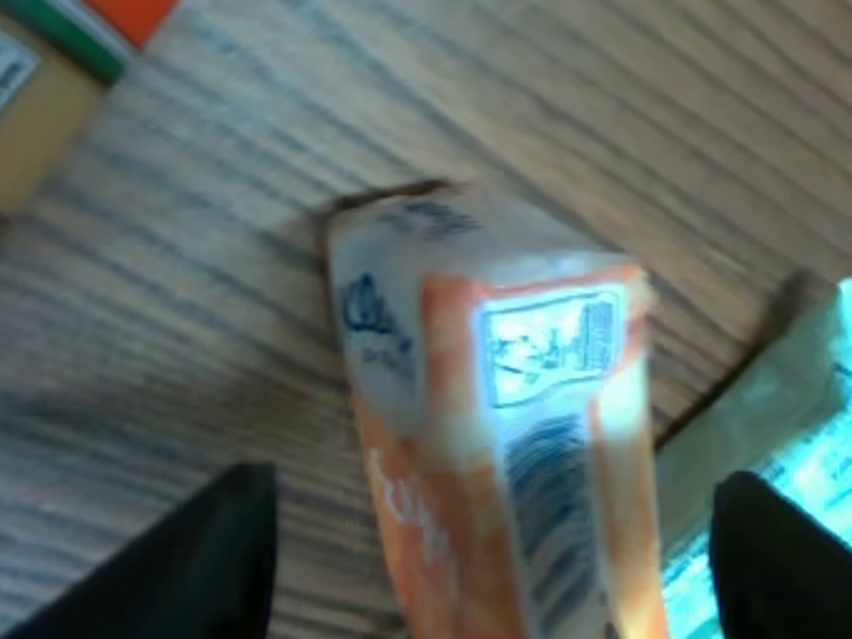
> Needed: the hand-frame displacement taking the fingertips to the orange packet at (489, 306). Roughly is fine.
Left by 0 in / up by 1 in / forward by 0 in
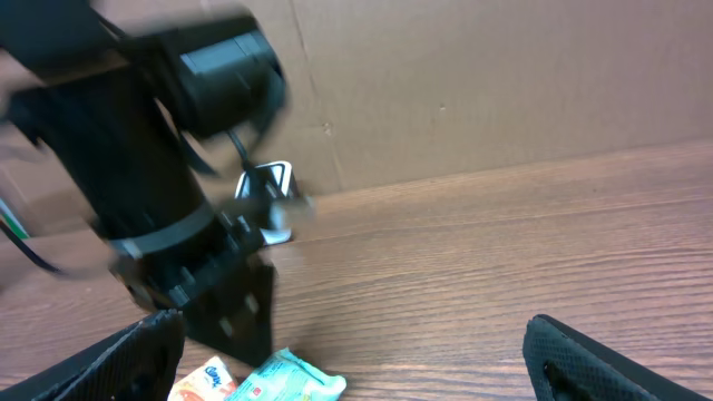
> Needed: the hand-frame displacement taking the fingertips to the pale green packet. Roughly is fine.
Left by 2 in / down by 7 in / forward by 5 in
